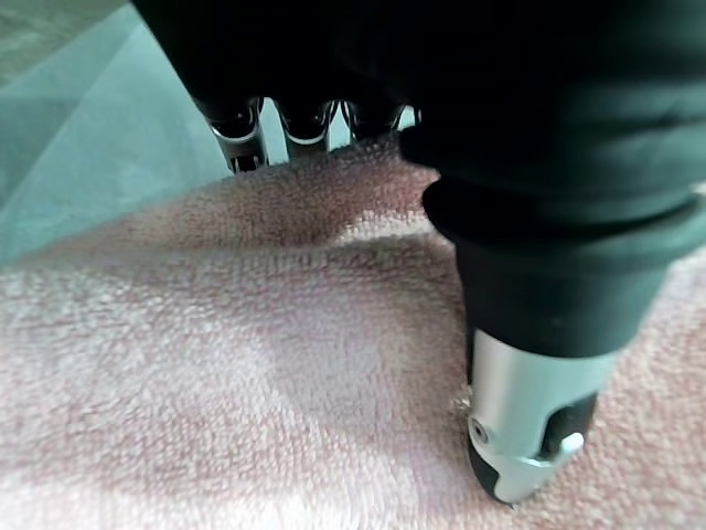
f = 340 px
please estimate depth for the spot at (109, 66)
Round it.
Answer:
7 inches
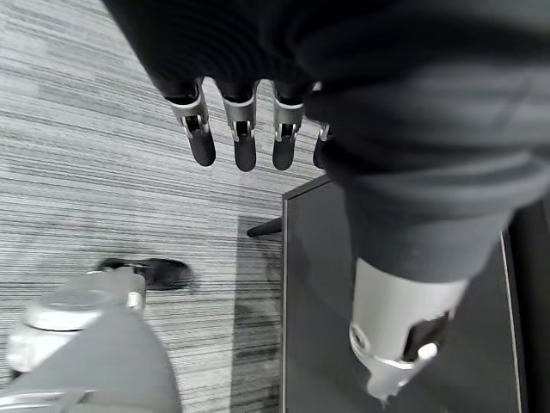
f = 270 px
please estimate depth for the spot at (310, 341)
Round it.
Answer:
18 inches
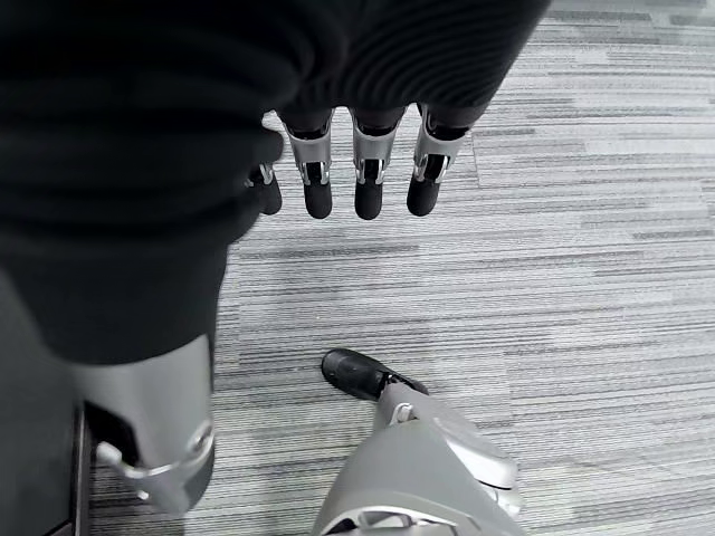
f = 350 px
please estimate depth for the spot at (140, 393)
Round it.
Answer:
3 inches
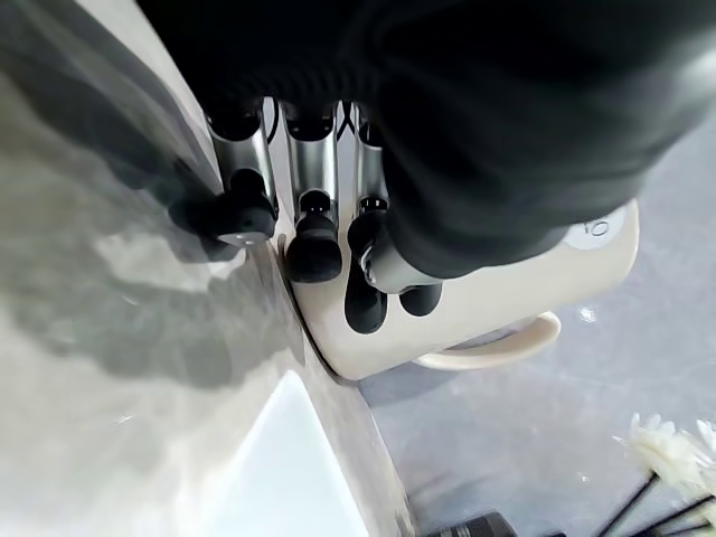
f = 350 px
please estimate depth for the spot at (260, 132)
Round it.
Answer:
4 inches
